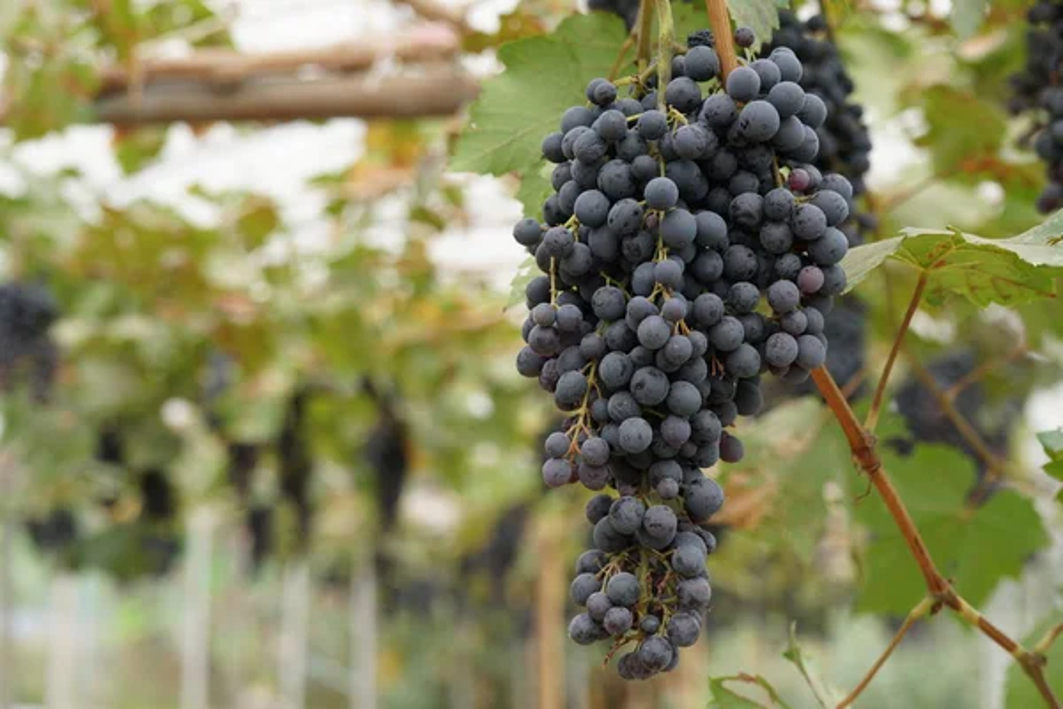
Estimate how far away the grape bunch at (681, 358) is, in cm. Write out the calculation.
Edge pixels: (791, 48), (631, 681)
True size ≈ 28.2 cm
Size in pixels = √((791 - 631)² + (681 - 48)²) = 653 px
Focal length ≈ 2690 px
Distance = focal length × true size / size in pixels = 2690 × 28.2 / 653 = 116.2 cm
